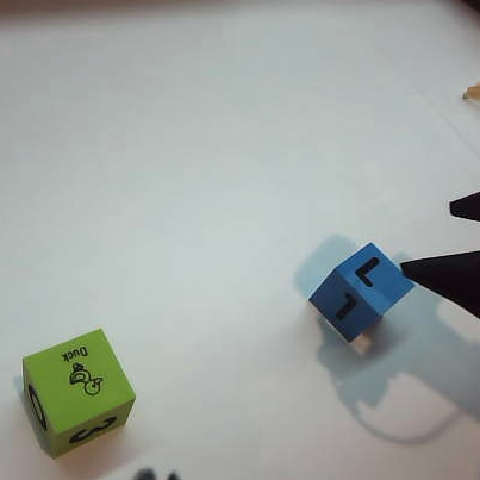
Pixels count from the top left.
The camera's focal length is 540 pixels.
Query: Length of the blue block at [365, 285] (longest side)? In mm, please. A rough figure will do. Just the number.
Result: 70
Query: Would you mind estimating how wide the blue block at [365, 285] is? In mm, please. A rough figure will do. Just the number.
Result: 49
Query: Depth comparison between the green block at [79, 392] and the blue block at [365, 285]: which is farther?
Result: blue block
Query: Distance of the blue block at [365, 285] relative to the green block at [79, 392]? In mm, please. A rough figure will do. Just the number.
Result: 231
